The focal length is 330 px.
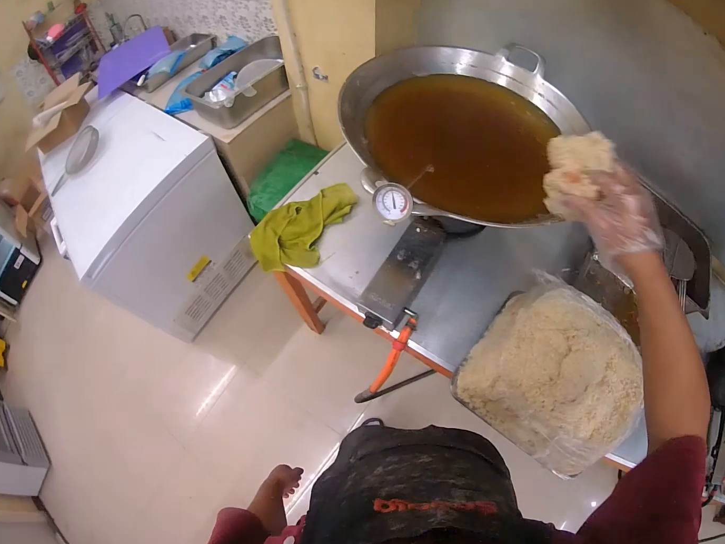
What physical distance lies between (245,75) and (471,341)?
1.316 m

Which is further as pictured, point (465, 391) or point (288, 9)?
point (288, 9)

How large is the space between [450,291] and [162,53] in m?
1.923

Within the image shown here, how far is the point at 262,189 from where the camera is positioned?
1.133 meters

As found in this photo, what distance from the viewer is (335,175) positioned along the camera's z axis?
0.852 meters

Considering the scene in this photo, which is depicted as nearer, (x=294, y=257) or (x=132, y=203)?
(x=294, y=257)

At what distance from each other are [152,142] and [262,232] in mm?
749

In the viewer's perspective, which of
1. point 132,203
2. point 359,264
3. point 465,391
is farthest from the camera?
point 132,203

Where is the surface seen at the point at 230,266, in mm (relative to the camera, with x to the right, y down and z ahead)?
(-598, -19, 1388)

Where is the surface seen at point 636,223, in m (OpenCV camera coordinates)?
(0.294, -0.049, 0.254)

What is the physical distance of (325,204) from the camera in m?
0.767

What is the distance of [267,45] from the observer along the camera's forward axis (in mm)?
1147

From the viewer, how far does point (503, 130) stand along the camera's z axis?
0.706m

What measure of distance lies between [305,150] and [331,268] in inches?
36.98

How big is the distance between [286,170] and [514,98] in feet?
2.990

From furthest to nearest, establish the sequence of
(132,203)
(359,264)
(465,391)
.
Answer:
(132,203)
(359,264)
(465,391)

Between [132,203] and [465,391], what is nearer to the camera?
[465,391]

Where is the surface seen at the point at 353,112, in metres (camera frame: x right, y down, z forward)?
(-0.021, -0.316, 0.589)

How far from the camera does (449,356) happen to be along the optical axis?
666 mm

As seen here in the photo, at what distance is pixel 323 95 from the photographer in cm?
104.7

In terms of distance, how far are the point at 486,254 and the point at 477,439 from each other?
45.2 cm

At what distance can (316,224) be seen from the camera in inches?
29.19

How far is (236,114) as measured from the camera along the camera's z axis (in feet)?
3.349
